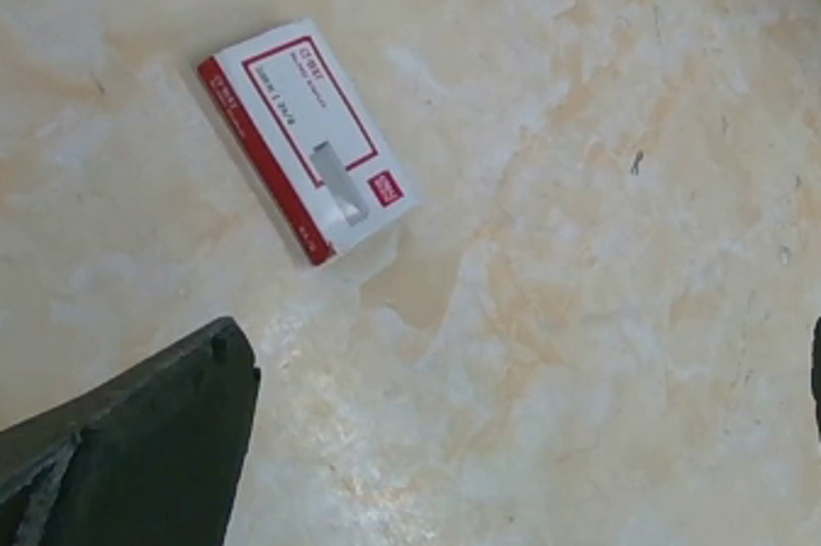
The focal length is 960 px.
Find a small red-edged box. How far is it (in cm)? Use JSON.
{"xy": [291, 106], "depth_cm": 28.3}
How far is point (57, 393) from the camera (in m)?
0.23
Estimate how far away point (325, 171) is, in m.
0.28
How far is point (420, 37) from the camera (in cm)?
33.8
